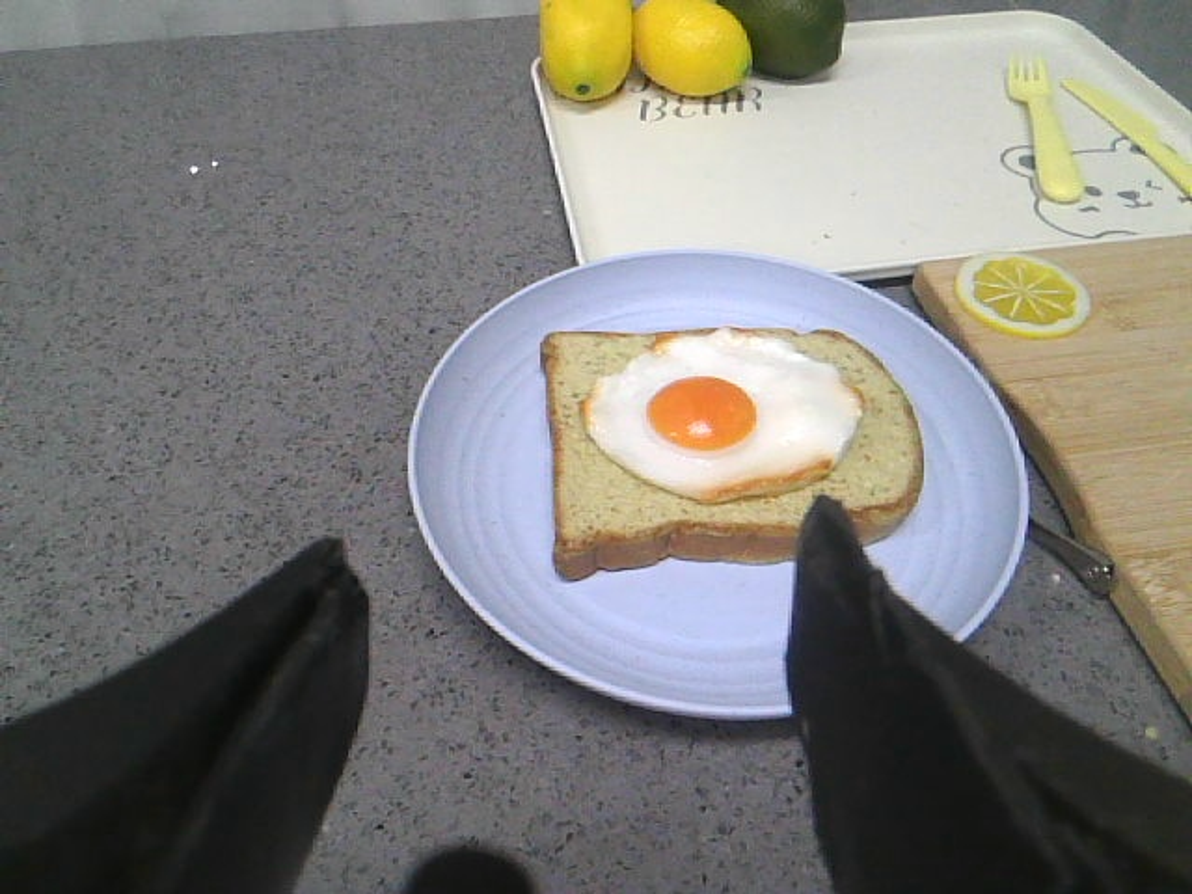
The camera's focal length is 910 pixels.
### On screen, must the fried egg located at <721, 414> move down or up to reach the plate located at <680, 637>?
down

### Is the 7.9cm opening of the gripper wide enough for the fried egg located at <721, 414>?
nope

### Along the camera's axes, how far is it from the bread located at <615, 520> to the fried egg located at <721, 414> in each of left/right, up/down and forward/back?
4.0cm to the right, 3.7cm up, 1.7cm forward

